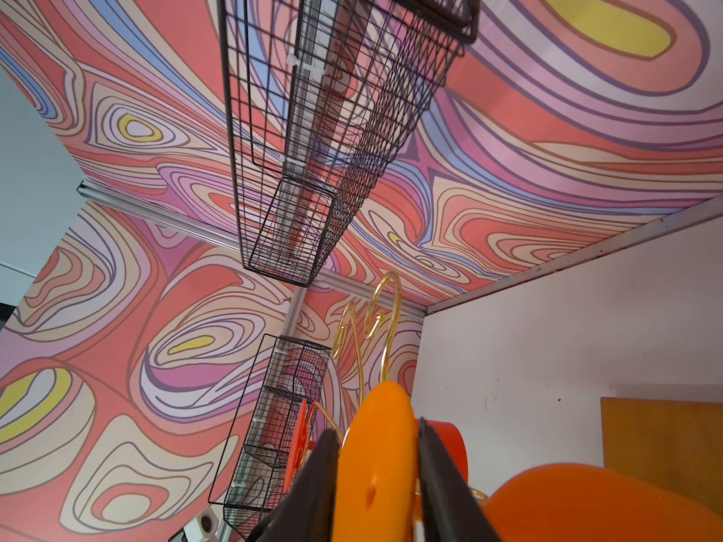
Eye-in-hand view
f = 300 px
**Question:** How far from the camera would you say the spot at pixel (455, 37) is?
**Answer:** 4.0 inches.

**Question:** How far from the camera would you say the spot at pixel (402, 324) is?
**Answer:** 37.1 inches.

**Question:** How far from the camera would you say the spot at pixel (681, 117) is?
**Answer:** 10.9 inches.

